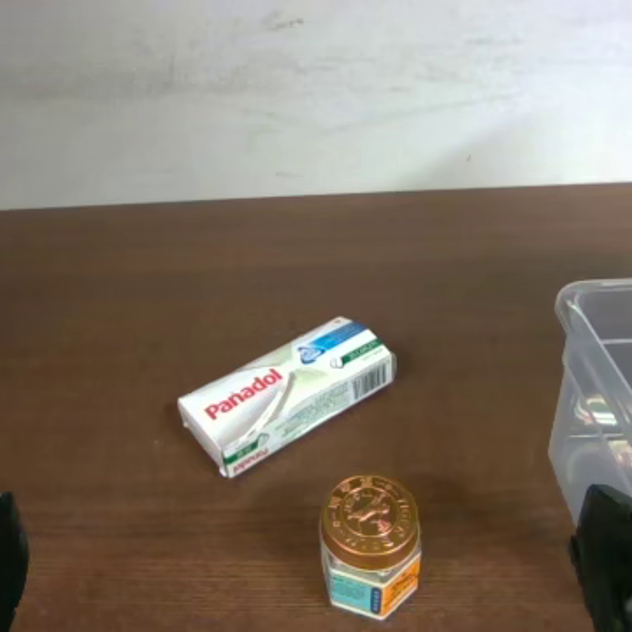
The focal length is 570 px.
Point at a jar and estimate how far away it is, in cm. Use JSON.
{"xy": [367, 517], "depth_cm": 22.4}
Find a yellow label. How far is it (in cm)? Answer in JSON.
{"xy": [402, 585], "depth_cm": 23.3}
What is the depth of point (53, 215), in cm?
62.0
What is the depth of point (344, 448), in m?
0.322
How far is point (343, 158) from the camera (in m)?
0.602
